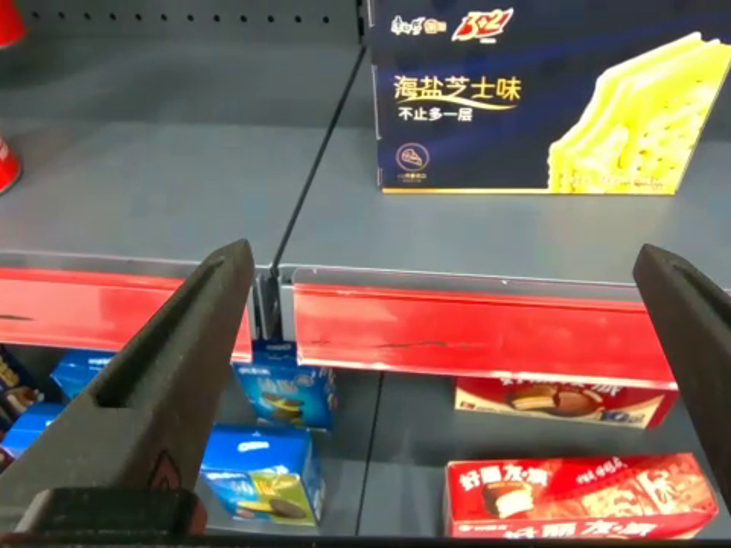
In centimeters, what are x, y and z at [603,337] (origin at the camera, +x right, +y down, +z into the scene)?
(11.1, 3.0, 22.3)

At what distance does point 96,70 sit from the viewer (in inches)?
16.84

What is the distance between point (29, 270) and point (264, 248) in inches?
4.70

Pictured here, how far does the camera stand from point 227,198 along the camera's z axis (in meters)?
0.284

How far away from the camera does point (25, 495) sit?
0.064 meters

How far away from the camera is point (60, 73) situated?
42.9cm

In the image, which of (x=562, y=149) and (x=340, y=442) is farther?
(x=340, y=442)

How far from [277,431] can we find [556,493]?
0.893 feet

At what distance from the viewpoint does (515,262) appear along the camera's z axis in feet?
0.757

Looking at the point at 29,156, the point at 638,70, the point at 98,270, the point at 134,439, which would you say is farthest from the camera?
the point at 29,156

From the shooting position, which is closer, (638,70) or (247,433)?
(638,70)

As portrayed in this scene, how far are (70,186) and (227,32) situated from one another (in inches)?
9.54

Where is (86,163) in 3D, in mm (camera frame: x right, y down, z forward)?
(-171, -68, 321)

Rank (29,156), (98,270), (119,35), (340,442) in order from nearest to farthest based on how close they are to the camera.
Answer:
1. (98,270)
2. (29,156)
3. (119,35)
4. (340,442)

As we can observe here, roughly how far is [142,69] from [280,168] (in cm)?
20.9

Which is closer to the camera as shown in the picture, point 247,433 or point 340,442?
point 247,433

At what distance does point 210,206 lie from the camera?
0.280 metres

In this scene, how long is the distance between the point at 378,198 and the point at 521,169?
79mm

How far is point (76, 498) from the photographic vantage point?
0.201 feet

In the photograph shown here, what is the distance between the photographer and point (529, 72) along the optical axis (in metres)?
0.224

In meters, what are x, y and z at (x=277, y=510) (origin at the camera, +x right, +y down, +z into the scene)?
(-0.091, 0.251, 0.537)

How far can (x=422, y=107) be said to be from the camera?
0.241 meters

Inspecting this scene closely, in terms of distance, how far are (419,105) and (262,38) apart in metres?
0.288
